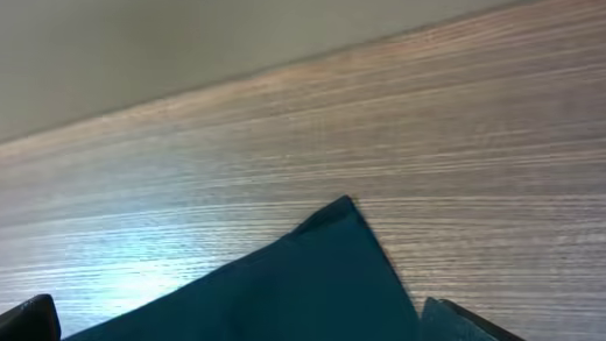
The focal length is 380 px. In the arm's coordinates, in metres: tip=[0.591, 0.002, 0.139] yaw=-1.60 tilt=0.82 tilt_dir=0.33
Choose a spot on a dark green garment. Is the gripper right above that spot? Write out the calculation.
Dark green garment: pixel (296, 318)
Going straight down, the gripper lands at: (334, 309)
Offset right in the image ≈ -0.024 m
Offset up in the image ≈ -0.006 m
Image right, in the arm's axes = (cos(yaw), sin(yaw)) = (cos(-1.60), sin(-1.60)) = (-0.029, -1.000)
Image up, in the arm's axes = (-sin(yaw), cos(yaw)) = (1.000, -0.029)
Move = offset right × image right + offset up × image up = -0.024 × (-0.029, -1.000) + (-0.006) × (1.000, -0.029) = (-0.005, 0.024) m
Target = tip + move = (0.591, 0.002) + (-0.005, 0.024) = (0.586, 0.026) m
Length of the move = √((-0.005)² + 0.024²) = 0.025 m
Lined up (within 0.02 m)? 0.025 ≥ 0.02, so no
